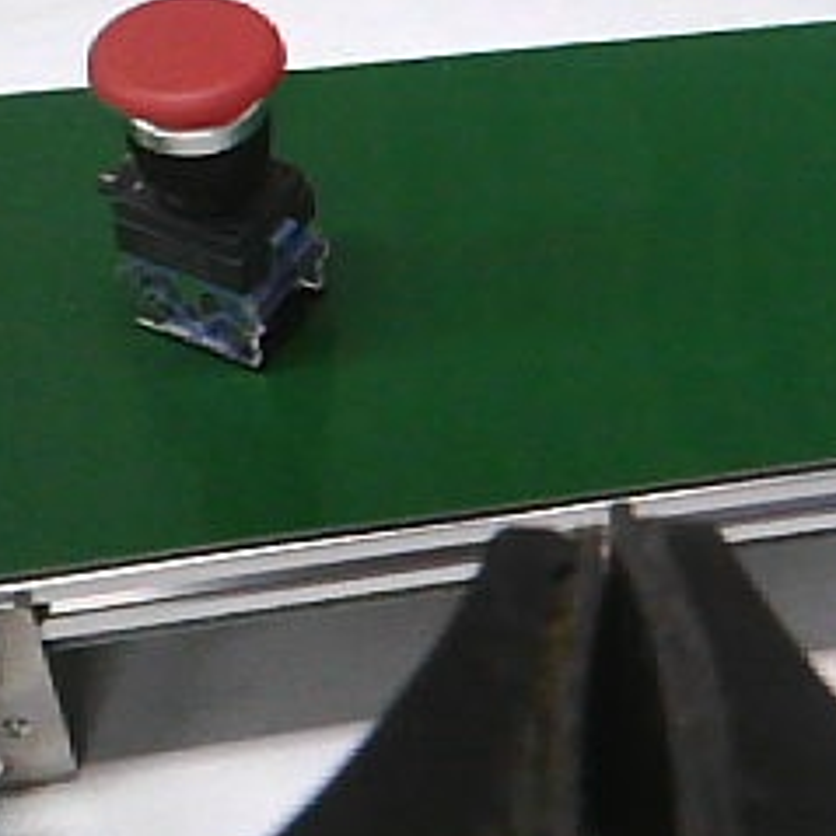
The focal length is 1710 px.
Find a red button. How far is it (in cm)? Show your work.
Location: (187, 61)
Edges: (89, 61), (285, 61)
Size in pixels = 285 − 89 = 196 px
Real size ≈ 3.7 cm
Distance = focal length × real size ÷ size in pixels = 1710 × 3.7 ÷ 196 = 32.3 cm
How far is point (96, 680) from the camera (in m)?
0.40
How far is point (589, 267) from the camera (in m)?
0.40
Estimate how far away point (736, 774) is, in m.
0.08
